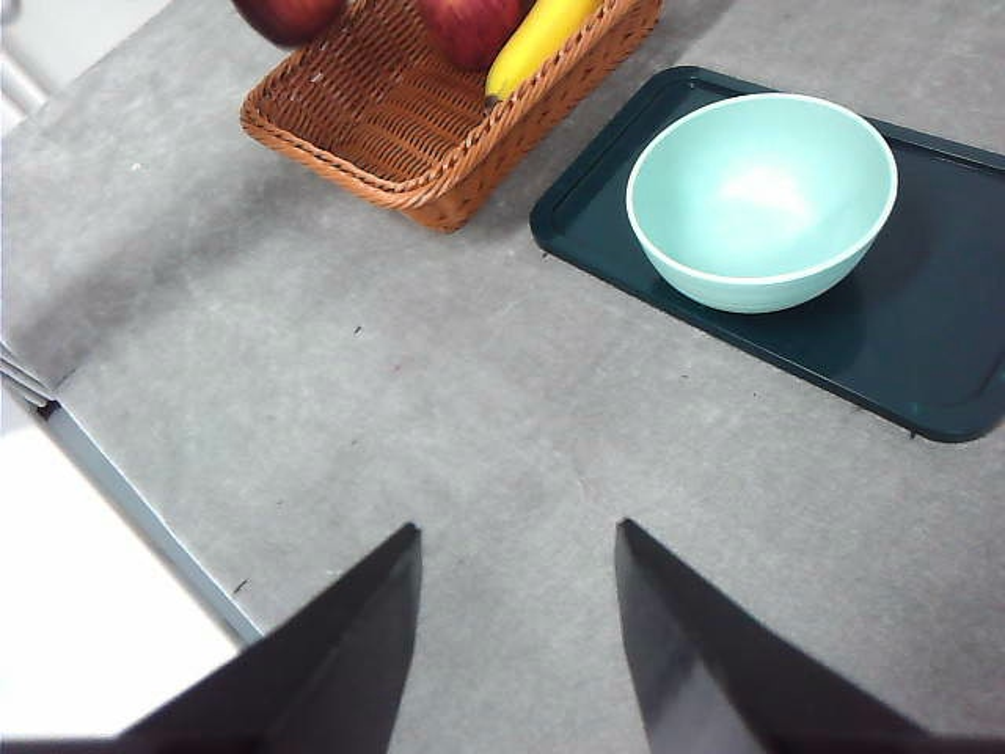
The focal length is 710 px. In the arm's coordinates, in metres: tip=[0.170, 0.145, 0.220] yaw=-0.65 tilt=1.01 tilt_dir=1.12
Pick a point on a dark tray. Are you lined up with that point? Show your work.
Dark tray: at (905, 338)
Going straight down, the gripper lands at: (662, 729)
Offset right in the picture: about 0.132 m
Offset up in the picture: about 0.160 m
Picture right, in the arm's axes = (cos(yaw), sin(yaw)) = (cos(-0.65), sin(-0.65)) = (0.796, -0.605)
Picture up, in the arm's axes = (-sin(yaw), cos(yaw)) = (0.605, 0.796)
Move = offset right * picture right + offset up * picture up = 0.132 * (0.796, -0.605) + 0.160 * (0.605, 0.796) = (0.202, 0.048) m
Target = tip + move = (0.170, 0.145) + (0.202, 0.048) = (0.372, 0.193) m
Length of the move = sqrt(0.202^2 + 0.048^2) = 0.208 m
Lined up (within 0.02 m)? 0.208 >= 0.02, so no
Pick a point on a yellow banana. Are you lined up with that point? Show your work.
Yellow banana: at (550, 27)
Going straight down, the gripper lands at: (662, 729)
Offset right in the picture: about -0.018 m
Offset up in the picture: about 0.389 m
Picture right, in the arm's axes = (cos(yaw), sin(yaw)) = (cos(-0.65), sin(-0.65)) = (0.796, -0.605)
Picture up, in the arm's axes = (-sin(yaw), cos(yaw)) = (0.605, 0.796)
Move = offset right * picture right + offset up * picture up = -0.018 * (0.796, -0.605) + 0.389 * (0.605, 0.796) = (0.221, 0.321) m
Target = tip + move = (0.170, 0.145) + (0.221, 0.321) = (0.391, 0.466) m
Length of the move = sqrt(0.221^2 + 0.321^2) = 0.390 m
Lined up (within 0.02 m)? 0.390 >= 0.02, so no
